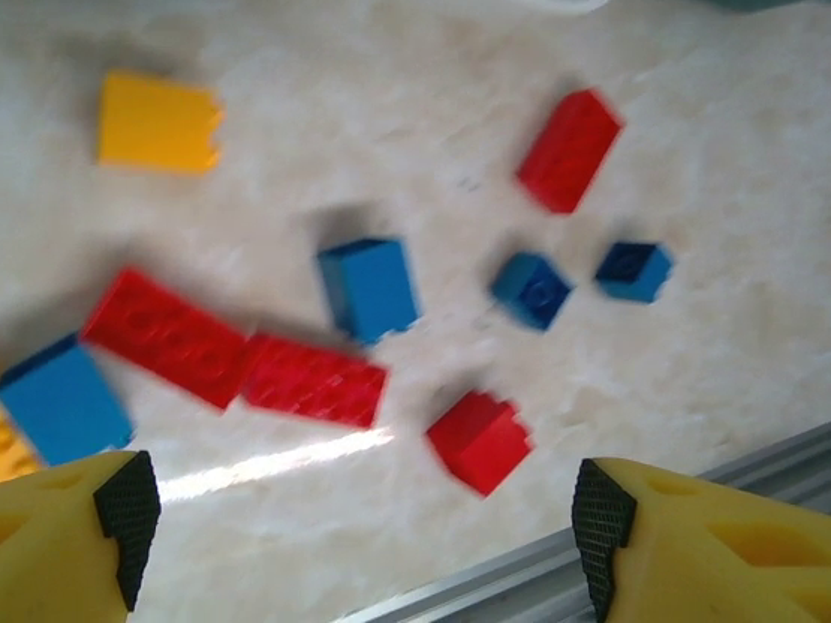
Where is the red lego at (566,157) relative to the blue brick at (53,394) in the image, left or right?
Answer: right
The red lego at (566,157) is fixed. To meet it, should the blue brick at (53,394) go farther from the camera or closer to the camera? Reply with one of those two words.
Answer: farther
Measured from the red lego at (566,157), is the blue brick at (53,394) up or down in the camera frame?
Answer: down
